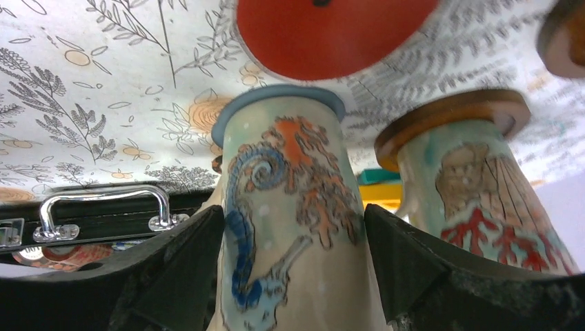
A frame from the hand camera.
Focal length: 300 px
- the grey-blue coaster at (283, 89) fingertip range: 2.5 inches
